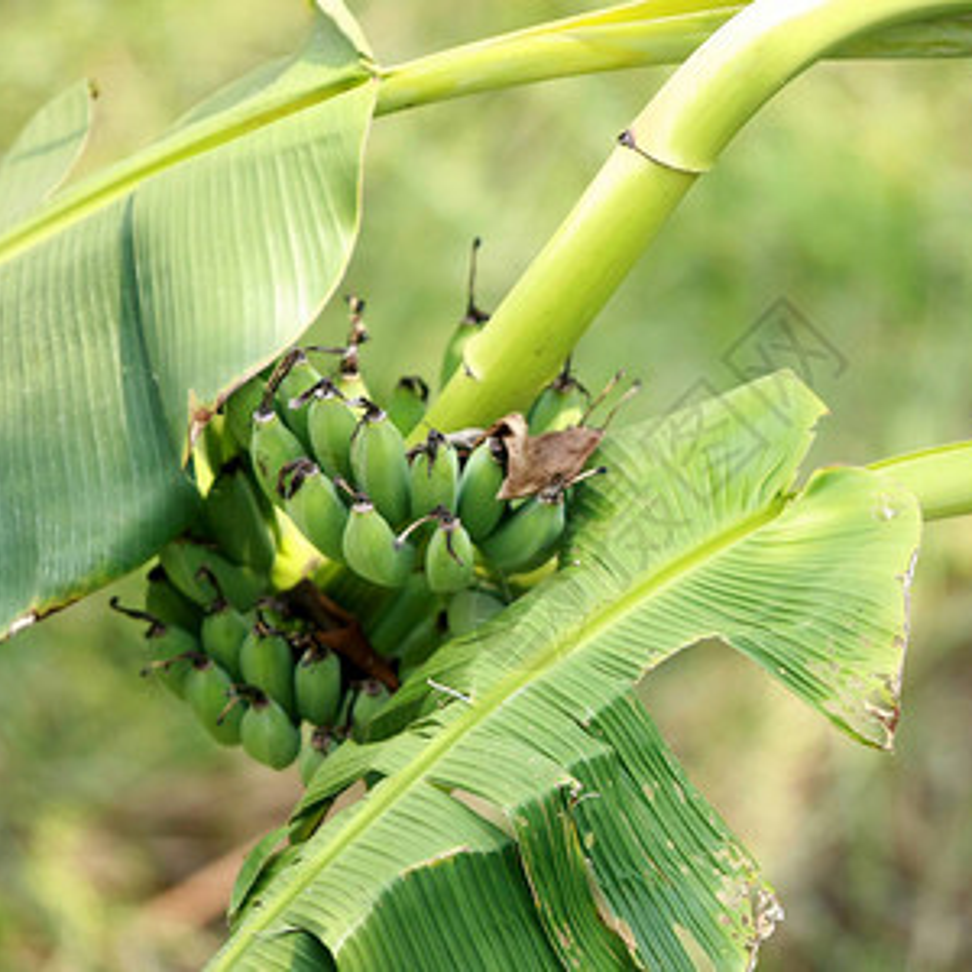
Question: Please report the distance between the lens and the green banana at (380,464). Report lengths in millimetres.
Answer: 1843 mm

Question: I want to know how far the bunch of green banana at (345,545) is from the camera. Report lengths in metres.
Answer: 1.85 m

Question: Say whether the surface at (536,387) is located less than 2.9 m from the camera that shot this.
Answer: yep

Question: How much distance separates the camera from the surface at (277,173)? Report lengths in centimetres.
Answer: 196 cm

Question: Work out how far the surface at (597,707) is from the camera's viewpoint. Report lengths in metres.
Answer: 1.79 m

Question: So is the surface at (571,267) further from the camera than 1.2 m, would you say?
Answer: yep

